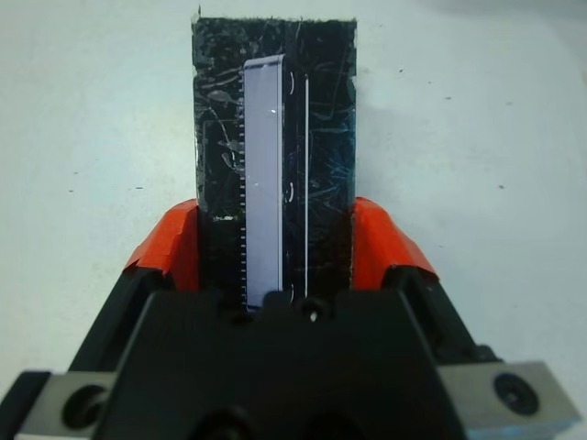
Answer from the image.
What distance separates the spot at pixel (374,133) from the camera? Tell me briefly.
The range from the camera to the spot at pixel (374,133) is 0.146 metres.

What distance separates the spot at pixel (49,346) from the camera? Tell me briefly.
The range from the camera to the spot at pixel (49,346) is 0.119 metres.

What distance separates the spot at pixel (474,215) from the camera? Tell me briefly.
The range from the camera to the spot at pixel (474,215) is 0.132 metres.

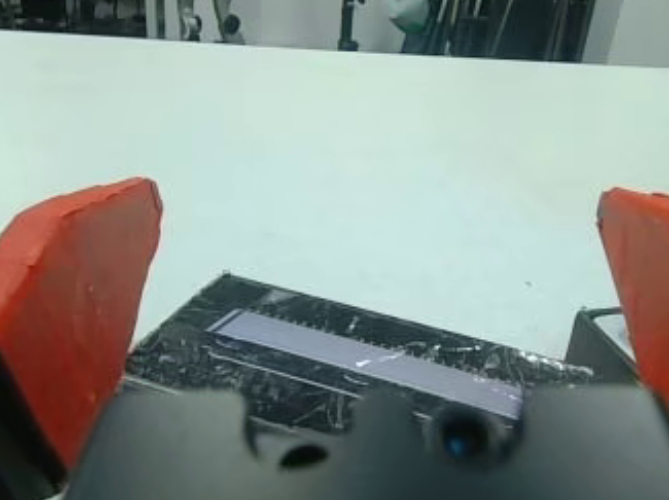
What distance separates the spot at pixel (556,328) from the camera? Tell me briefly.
The range from the camera to the spot at pixel (556,328) is 0.231 metres.

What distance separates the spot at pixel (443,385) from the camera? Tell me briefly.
The range from the camera to the spot at pixel (443,385) is 0.153 metres.

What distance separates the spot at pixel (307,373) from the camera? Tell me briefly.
The range from the camera to the spot at pixel (307,373) is 0.155 metres.

